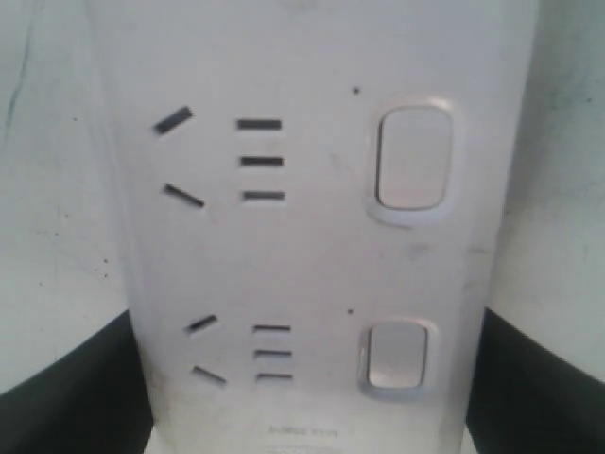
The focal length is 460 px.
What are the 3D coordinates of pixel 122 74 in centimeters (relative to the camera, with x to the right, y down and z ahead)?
(-2.6, -1.9, 6.9)

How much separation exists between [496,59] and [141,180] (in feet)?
0.185

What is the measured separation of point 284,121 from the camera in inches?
2.73

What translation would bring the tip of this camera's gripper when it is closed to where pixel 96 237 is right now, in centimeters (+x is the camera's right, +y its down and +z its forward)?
(-5.5, -2.3, 0.4)

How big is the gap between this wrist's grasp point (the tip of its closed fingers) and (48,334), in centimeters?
7.8

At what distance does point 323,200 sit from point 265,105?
0.057 feet

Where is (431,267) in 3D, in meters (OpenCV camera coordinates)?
(0.022, 0.010, 0.078)

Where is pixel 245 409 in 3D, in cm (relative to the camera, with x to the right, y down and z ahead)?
(-0.8, 3.0, 7.0)

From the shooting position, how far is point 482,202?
0.073 m

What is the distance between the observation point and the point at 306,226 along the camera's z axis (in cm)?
7.6

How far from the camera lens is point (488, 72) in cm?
6.5

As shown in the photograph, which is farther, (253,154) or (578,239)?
(578,239)

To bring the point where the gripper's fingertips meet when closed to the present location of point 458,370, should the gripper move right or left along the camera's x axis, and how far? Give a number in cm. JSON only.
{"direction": "right", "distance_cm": 2.8}

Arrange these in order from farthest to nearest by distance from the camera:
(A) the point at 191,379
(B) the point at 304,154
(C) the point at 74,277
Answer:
(C) the point at 74,277, (A) the point at 191,379, (B) the point at 304,154

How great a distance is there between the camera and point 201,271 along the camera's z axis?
82 mm

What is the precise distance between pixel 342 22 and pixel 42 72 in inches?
3.10

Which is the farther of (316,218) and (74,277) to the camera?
(74,277)

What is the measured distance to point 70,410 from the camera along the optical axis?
7.4cm

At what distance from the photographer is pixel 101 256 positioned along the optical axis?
12.5 cm

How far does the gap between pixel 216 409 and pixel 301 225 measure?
0.101 ft

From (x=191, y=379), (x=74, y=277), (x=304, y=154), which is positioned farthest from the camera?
(x=74, y=277)

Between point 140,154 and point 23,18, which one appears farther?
point 23,18

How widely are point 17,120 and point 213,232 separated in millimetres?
67

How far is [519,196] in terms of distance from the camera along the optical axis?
0.102 meters

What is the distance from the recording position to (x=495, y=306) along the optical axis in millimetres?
114

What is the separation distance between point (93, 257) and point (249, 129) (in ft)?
0.254
